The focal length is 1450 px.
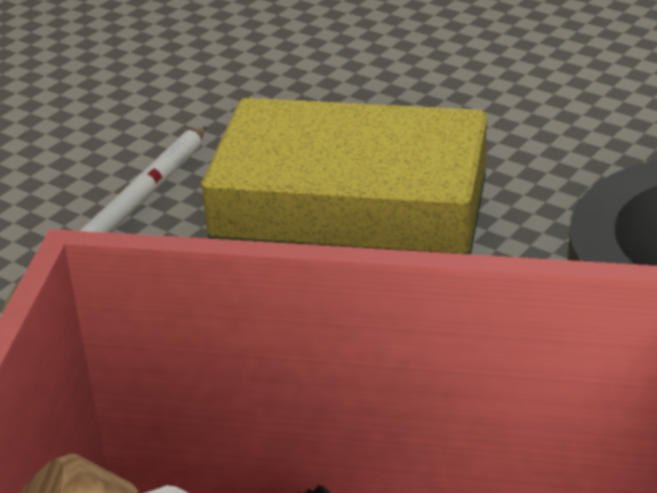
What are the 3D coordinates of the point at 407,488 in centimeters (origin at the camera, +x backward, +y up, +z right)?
(-46.9, -7.9, 2.6)

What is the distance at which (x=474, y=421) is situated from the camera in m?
0.447

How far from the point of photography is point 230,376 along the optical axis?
45.3cm

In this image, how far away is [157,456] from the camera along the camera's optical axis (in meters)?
0.479

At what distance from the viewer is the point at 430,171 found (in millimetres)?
613

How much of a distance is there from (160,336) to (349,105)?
9.47 inches

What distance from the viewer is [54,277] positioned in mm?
426

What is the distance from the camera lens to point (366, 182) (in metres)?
0.609

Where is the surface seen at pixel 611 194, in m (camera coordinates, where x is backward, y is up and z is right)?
(-0.570, 0.020, 0.111)

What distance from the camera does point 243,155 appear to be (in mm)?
631

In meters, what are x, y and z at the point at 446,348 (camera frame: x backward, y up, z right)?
(-0.432, -0.030, 0.035)

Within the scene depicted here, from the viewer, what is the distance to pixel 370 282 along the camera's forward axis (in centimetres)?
42.2

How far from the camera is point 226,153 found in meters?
0.632
